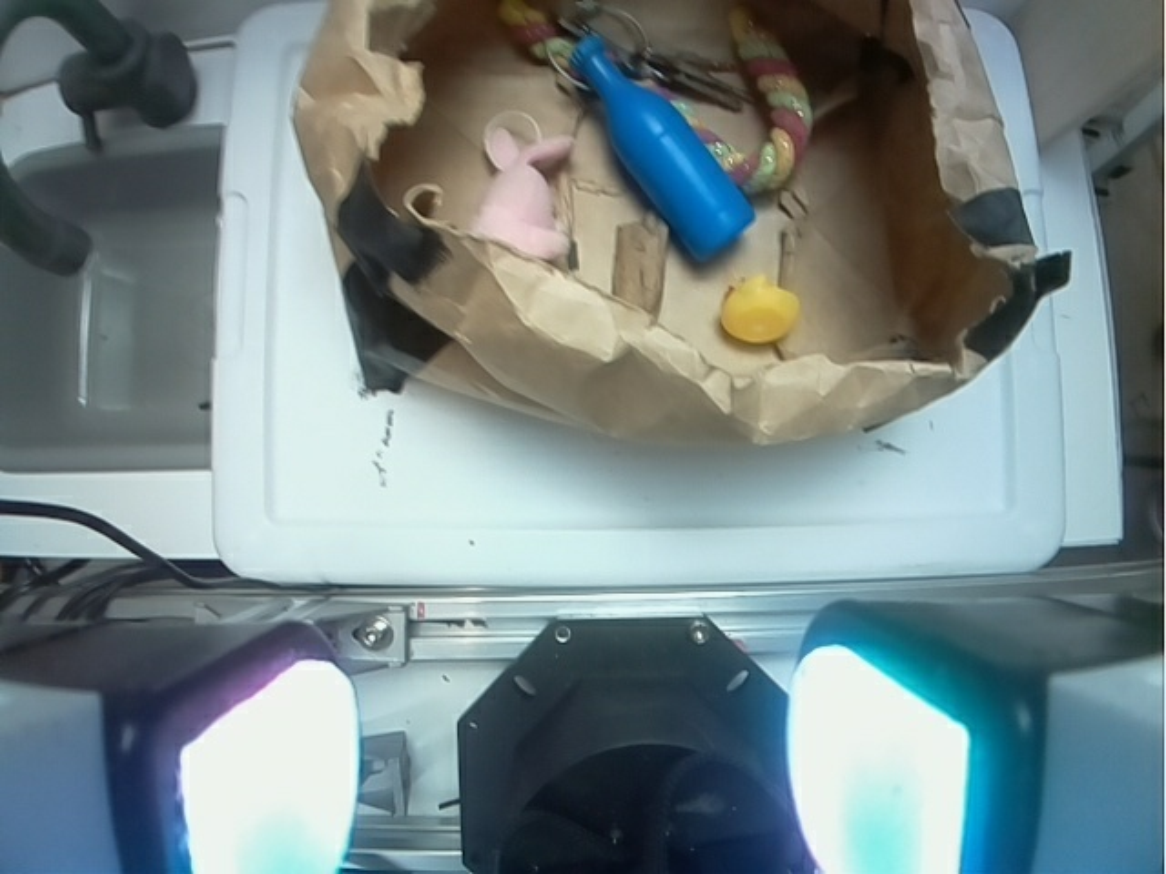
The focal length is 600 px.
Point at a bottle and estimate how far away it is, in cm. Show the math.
Location: (662, 146)
Edges: (580, 44), (730, 245)
Size in the image = sqrt((730 - 580)^2 + (245 - 44)^2) = 251 px
Actual size ≈ 11.1 cm
Distance = focal length * actual size / size in the image = 600 * 11.1 / 251 = 26.5 cm
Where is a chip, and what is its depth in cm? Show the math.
Location: (642, 263)
Edges: (614, 261), (663, 268)
Size in the image = sqrt((663 - 614)^2 + (268 - 261)^2) = 49 px
Actual size ≈ 2.3 cm
Distance = focal length * actual size / size in the image = 600 * 2.3 / 49 = 28.2 cm
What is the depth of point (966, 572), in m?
0.274
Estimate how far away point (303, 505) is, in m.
0.280
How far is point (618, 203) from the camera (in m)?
0.286
